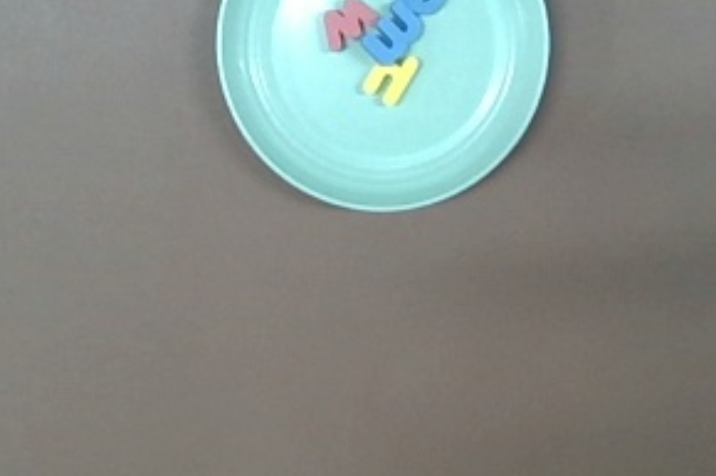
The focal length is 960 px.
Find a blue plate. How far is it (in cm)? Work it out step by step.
Position in the image: (307, 107)
Opposite edges: (218, 44), (549, 44)
Size in the image = 549 − 218 = 331 px
Real size ≈ 19.9 cm
Distance = focal length × real size / size in the image = 960 × 19.9 / 331 = 57.7 cm
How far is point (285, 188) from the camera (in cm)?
61.7
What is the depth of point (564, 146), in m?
0.614
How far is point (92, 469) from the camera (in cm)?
65.4
